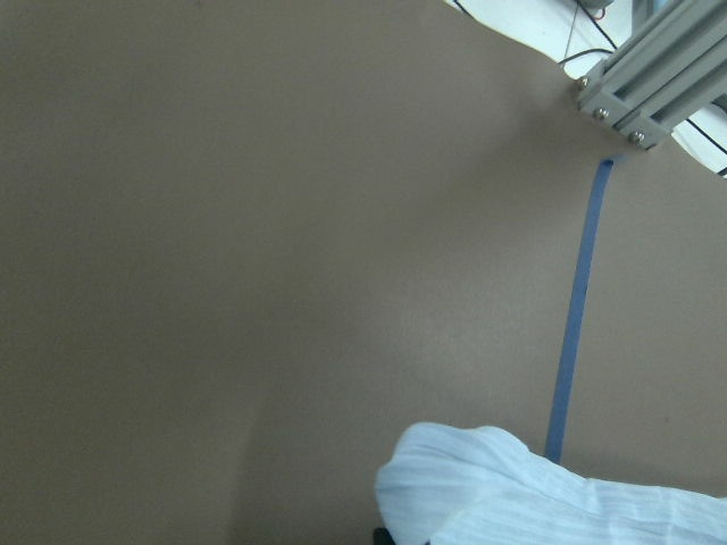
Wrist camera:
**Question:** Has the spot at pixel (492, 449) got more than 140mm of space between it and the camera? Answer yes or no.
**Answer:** Yes

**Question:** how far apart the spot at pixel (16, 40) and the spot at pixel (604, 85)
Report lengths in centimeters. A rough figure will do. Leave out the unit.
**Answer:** 35

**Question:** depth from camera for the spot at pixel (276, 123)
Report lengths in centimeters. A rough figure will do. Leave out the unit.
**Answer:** 29

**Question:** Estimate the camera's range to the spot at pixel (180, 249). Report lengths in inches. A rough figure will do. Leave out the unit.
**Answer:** 10

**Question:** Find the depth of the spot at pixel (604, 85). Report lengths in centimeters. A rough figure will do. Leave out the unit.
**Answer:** 36

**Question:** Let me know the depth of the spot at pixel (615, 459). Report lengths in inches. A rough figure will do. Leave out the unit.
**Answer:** 11

